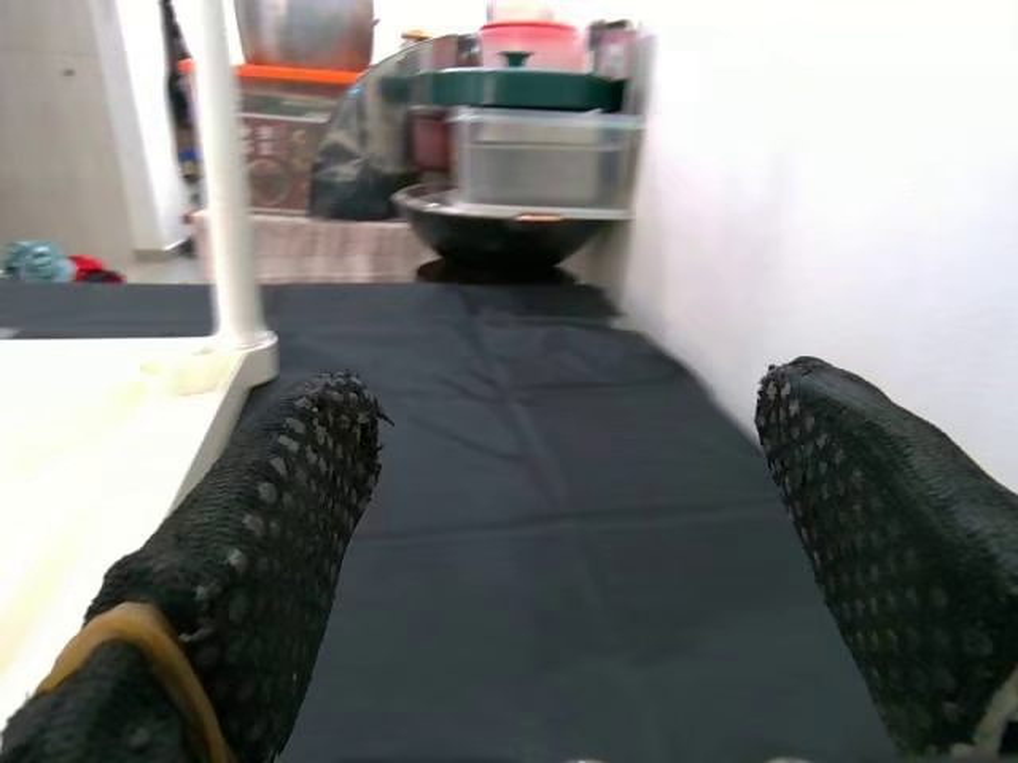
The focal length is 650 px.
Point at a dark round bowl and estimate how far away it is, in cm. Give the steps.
Location: (517, 245)
Edges: (404, 216), (575, 252)
Size in the image = √((575 − 404)² + (252 − 216)²) = 175 px
Real size ≈ 27.2 cm
Depth = focal length × real size / size in the image = 650 × 27.2 / 175 = 101.0 cm
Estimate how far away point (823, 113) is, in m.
0.517
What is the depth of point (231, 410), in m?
0.502
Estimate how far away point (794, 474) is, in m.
0.090
